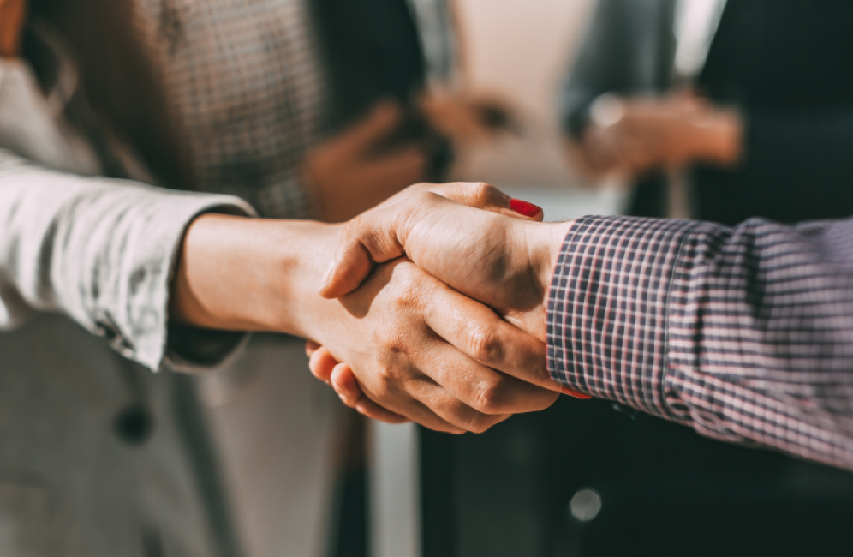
[INFO] the checkered shirt cuff span across (millimeters): 64
[INFO] the checkered shirt cuff longest visible dimension (millimeters): 100
